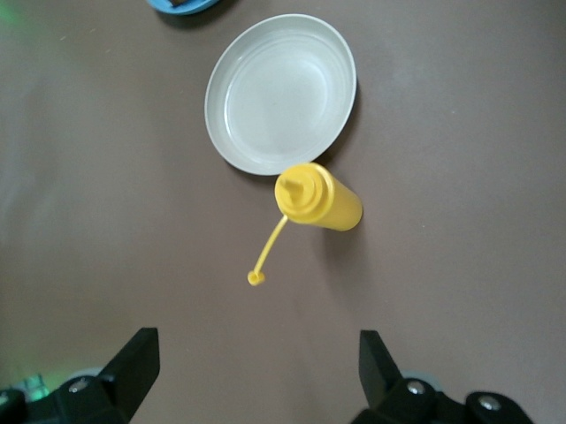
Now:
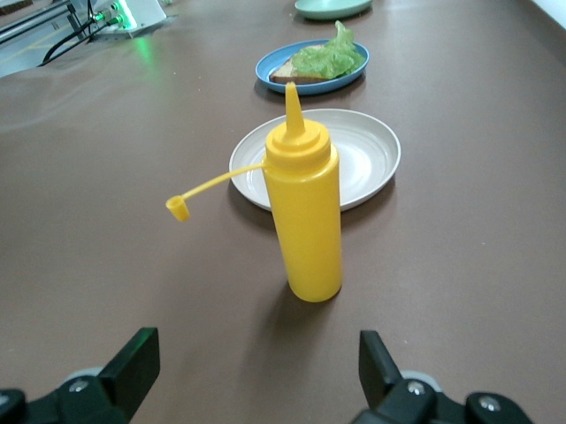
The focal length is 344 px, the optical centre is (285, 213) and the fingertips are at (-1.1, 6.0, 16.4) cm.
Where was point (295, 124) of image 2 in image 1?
[297, 187]
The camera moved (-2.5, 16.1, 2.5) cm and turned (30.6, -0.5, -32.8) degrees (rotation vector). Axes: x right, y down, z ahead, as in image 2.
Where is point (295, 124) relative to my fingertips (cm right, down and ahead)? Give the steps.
Same point in image 1: (297, 187)
Lens distortion: small
With the camera's turn undone = (297, 187) rotated by (-30.6, 0.5, 32.8) degrees = (259, 385)
Disparity in y = 385 - 124 = 261 px
Pixels from centre = 385 - 213 = 172 px
Depth = (focal length * move down - pixels from centre * move ahead) / disparity = (344 * 16.1 - 172 * 2.5) / 261 = (5538.4 - 430) / 261 = 5108.4 / 261 = 19.6 cm
Right of the camera = (x - centre x) * depth / focal length = (295 - 285) * 19.6 / 344 = 0.6 cm
Down from the camera = (y - centre y) * depth / focal length = (124 - 213) * 19.6 / 344 = -5.1 cm
From the fingertips = (right, down, depth) - fingertips = (0.6, -5.1, 19.6) - (-1.1, 6.0, 16.4) = (1.7, -11.1, 3.2) cm
Between the fingers? no
